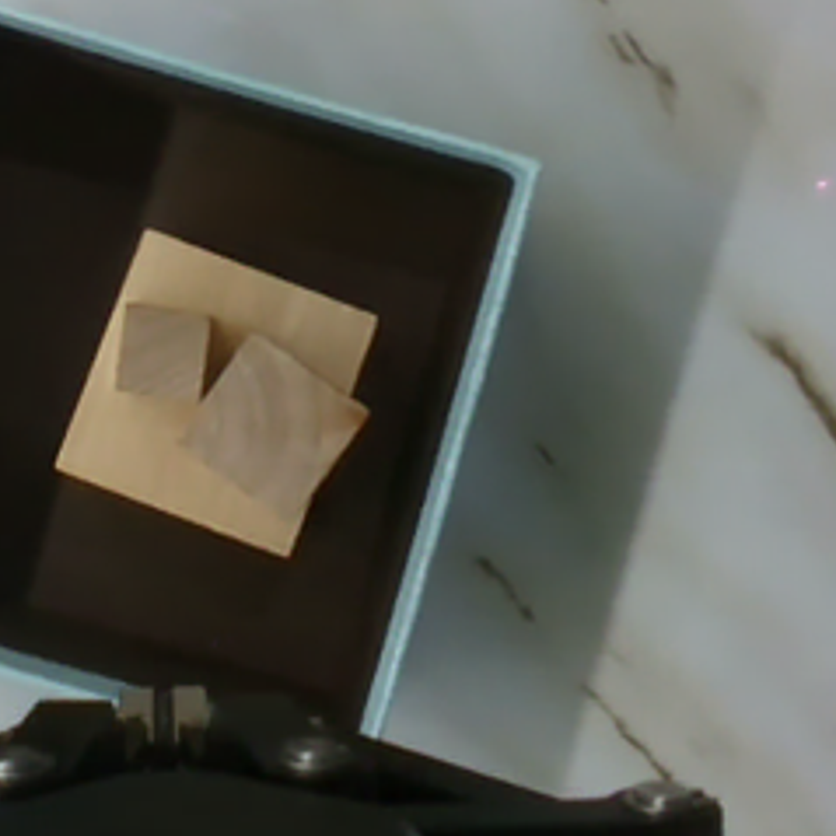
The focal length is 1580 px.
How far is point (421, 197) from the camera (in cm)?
42.2
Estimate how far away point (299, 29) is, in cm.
42.5
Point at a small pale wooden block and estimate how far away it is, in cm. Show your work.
Location: (162, 334)
Edge pixels: (119, 346), (209, 358)
Size in pixels = sqrt((209 - 119)**2 + (358 - 346)**2) = 91 px
Physical size ~ 2.0 cm
Distance from the camera = focal length * physical size / size in pixels = 1580 * 2.0 / 91 = 34.7 cm
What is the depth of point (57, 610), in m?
0.42
